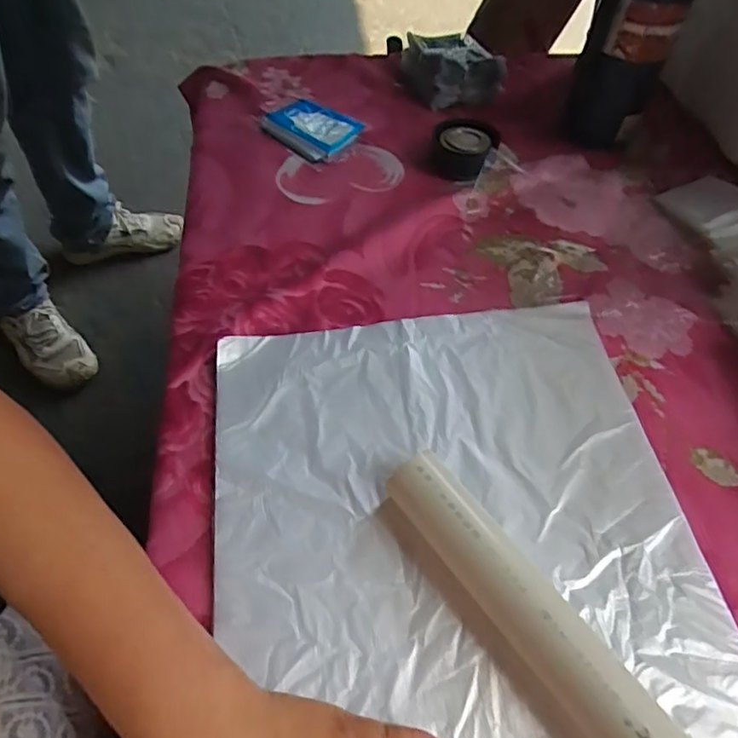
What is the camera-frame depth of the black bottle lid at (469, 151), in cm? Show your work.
Edge pixels: (430, 143), (499, 143)
Real span parallel to the image plane ≈ 7.0 cm
Span in pixels = 499 − 430 = 69 px
Focal length ≈ 590 px
Depth = focal length × real span / span in pixels = 590 × 7.0 / 69 = 59.9 cm
